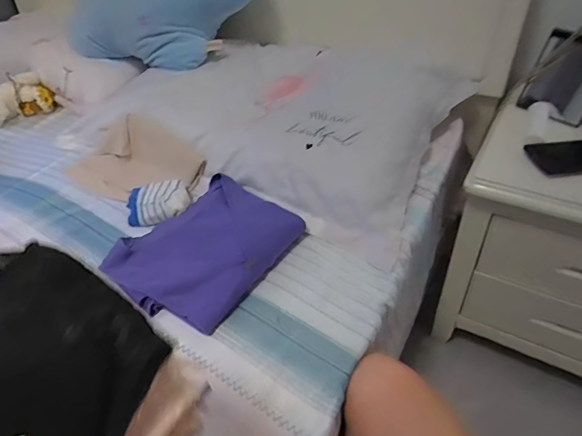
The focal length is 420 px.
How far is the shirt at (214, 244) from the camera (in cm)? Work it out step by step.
Edge pixels: (255, 196), (149, 314)
Actual size ≈ 23.0 cm
Size in pixels = √((255 − 149)² + (314 − 196)²) = 159 px
Depth = focal length × actual size / size in pixels = 420 × 23.0 / 159 = 60.8 cm
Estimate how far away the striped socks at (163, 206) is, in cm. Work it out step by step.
Edge pixels: (127, 206), (190, 196)
Actual size ≈ 10.7 cm
Size in pixels = √((190 − 127)² + (206 − 196)²) = 64 px
Depth = focal length × actual size / size in pixels = 420 × 10.7 / 64 = 70.2 cm
